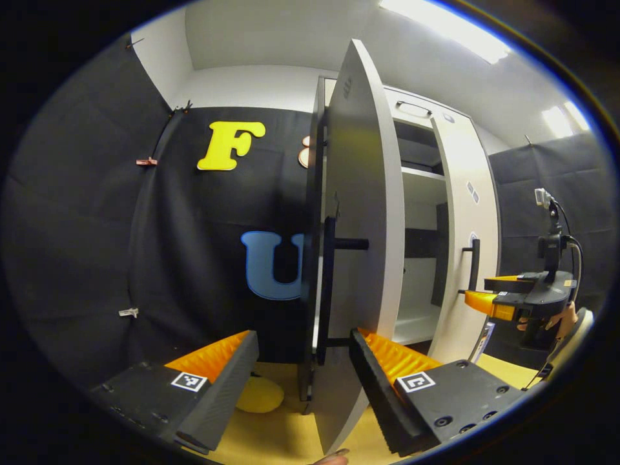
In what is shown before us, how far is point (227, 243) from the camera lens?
788 mm

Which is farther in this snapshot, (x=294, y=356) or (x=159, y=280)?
(x=294, y=356)

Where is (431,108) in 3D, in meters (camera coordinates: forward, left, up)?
(0.433, -0.369, 0.424)

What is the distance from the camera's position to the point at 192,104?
772 millimetres

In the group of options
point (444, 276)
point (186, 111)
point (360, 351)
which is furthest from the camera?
point (186, 111)

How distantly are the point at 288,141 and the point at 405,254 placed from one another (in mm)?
768

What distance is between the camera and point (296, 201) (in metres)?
0.883

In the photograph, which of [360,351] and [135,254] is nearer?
[360,351]

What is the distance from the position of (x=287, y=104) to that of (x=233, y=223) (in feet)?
2.550

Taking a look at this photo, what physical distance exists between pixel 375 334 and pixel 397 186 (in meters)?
0.119

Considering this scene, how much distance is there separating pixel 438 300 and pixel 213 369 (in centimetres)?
81.1

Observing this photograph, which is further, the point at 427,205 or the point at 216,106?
the point at 216,106

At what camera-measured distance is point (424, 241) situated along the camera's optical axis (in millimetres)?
683

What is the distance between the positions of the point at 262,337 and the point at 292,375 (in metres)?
0.245

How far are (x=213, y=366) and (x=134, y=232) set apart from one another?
0.878 meters

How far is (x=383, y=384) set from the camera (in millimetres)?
66

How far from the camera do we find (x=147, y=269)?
0.661 metres

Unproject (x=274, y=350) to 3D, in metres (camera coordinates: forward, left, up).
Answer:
(0.810, 0.165, -0.624)

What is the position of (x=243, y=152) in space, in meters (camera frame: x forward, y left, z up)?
(0.829, 0.297, 0.411)

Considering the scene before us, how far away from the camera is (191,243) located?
2.422 ft

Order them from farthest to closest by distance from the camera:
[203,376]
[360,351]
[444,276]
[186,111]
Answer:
1. [186,111]
2. [444,276]
3. [360,351]
4. [203,376]

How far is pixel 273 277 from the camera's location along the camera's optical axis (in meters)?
0.831

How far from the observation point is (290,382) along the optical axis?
0.632m
